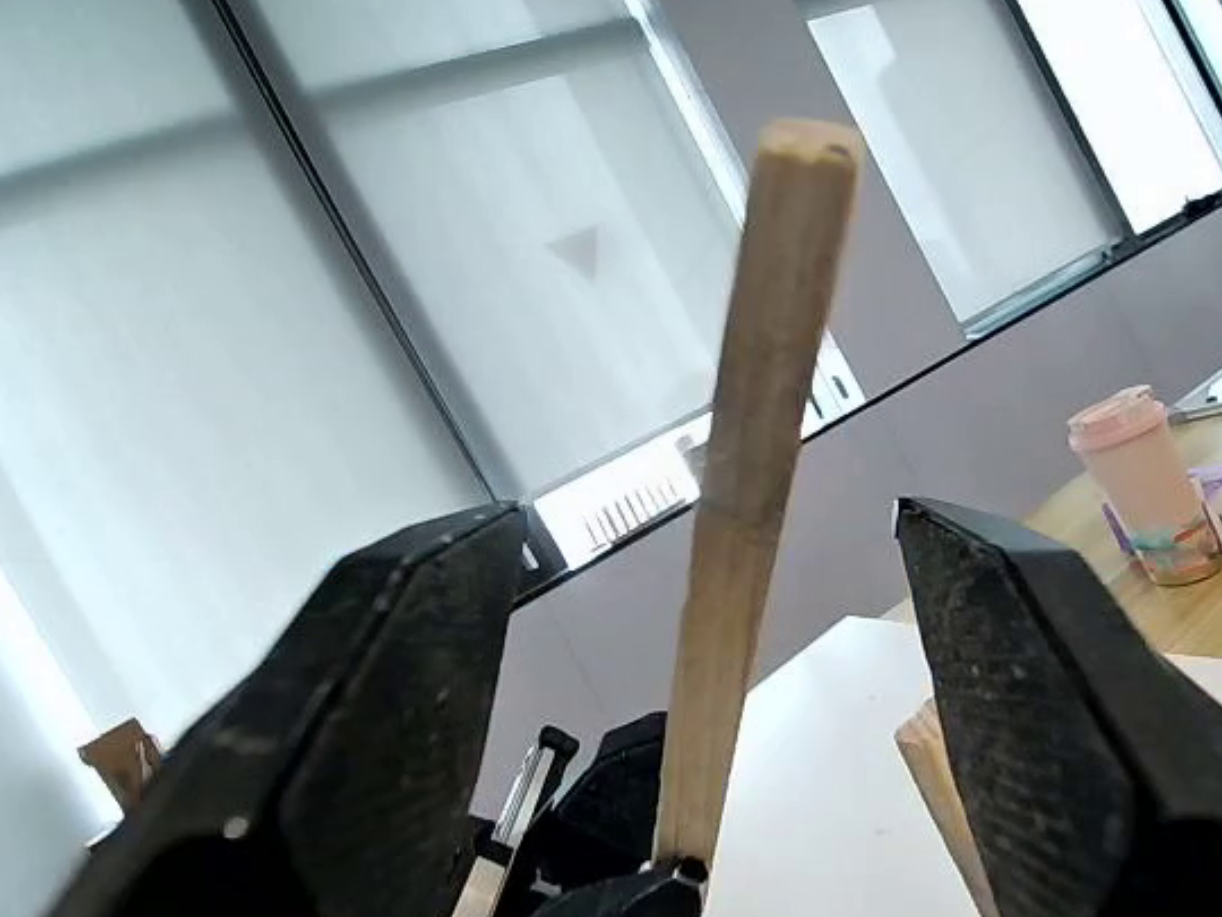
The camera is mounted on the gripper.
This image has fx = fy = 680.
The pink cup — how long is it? 19.2 cm
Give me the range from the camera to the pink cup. 65.9 cm
